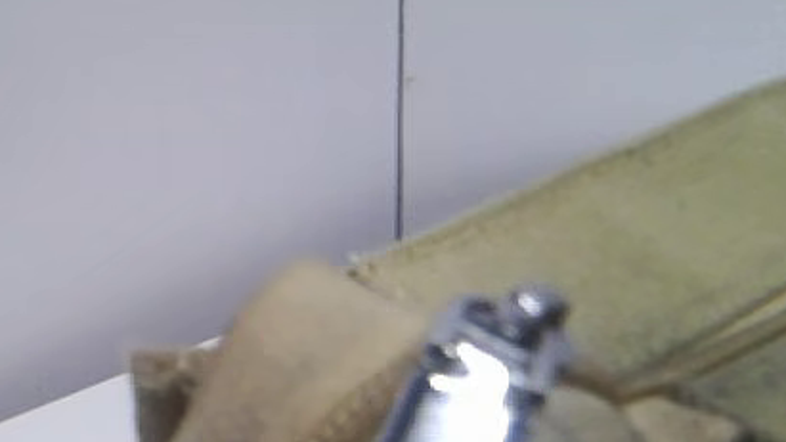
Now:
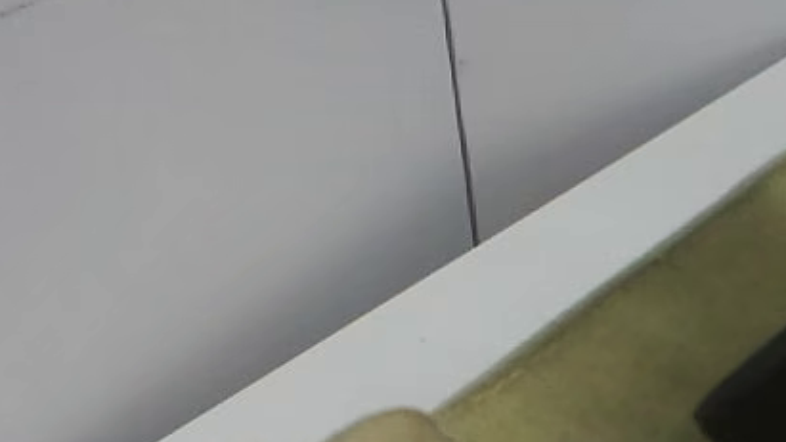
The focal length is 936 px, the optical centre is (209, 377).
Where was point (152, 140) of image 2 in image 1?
[89, 87]
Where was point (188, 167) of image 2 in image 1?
[123, 124]
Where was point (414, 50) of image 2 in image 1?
[365, 58]
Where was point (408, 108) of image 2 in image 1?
[351, 115]
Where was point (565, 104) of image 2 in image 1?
[499, 146]
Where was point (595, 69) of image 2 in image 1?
[532, 119]
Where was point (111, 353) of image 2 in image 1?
[12, 306]
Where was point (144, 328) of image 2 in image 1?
[51, 286]
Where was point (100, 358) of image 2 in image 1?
out of view
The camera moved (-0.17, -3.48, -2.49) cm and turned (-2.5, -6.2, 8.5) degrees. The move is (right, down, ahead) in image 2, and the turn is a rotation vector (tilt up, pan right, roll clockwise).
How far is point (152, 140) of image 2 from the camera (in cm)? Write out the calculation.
Match in image 1: (89, 87)
Lens distortion: small
Without the rotation = (89, 87) rotated by (2.5, 6.2, -8.5) degrees = (145, 59)
Shift in y = 59 - 140 = -81 px
Pixels from centre = 59 - 377 = -318 px
Depth = (focal length * move down - pixels from centre * move ahead) / shift = (936 * (-3.48) - (-318) * (-2.49)) / (-81) = (-3257.28 - 791.82) / (-81) = -4049.1 / (-81) = 50.0 cm
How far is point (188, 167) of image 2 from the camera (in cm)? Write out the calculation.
Match in image 1: (123, 124)
Lens distortion: small
Without the rotation = (123, 124) rotated by (2.5, 6.2, -8.5) degrees = (184, 90)
Shift in y = 90 - 167 = -77 px
Pixels from centre = 90 - 377 = -287 px
Depth = (focal length * move down - pixels from centre * move ahead) / shift = (936 * (-3.48) - (-287) * (-2.49)) / (-77) = (-3257.28 - 714.63) / (-77) = -3971.91 / (-77) = 51.6 cm
